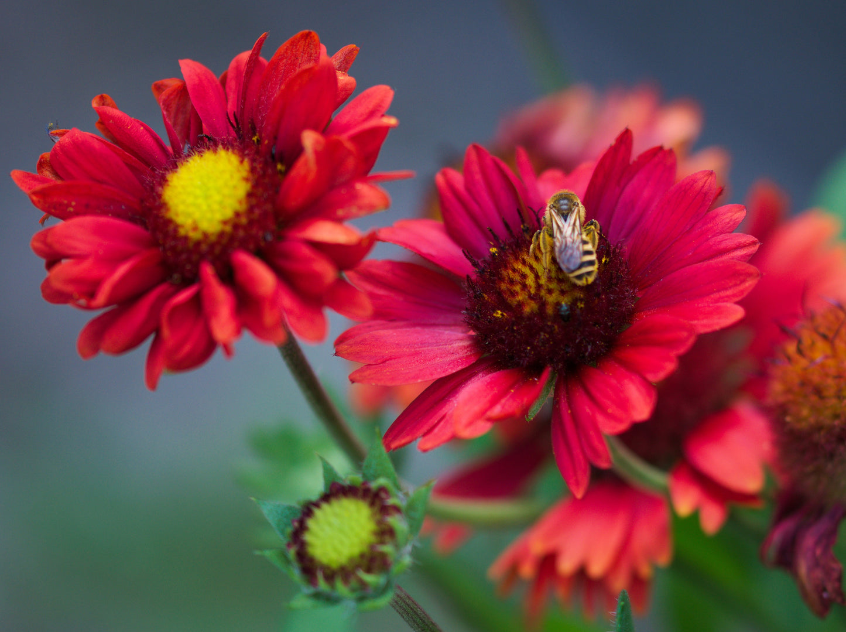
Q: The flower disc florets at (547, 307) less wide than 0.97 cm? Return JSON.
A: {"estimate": false}
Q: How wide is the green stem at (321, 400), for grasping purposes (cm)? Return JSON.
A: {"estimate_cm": 0.3}
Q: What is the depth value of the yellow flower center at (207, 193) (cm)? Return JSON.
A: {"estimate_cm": 16.9}
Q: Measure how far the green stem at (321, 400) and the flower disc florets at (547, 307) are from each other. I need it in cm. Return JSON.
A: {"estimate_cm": 3.5}
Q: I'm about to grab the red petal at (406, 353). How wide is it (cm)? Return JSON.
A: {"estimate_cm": 0.8}
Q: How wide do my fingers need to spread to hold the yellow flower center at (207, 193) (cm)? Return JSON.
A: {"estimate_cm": 1.3}
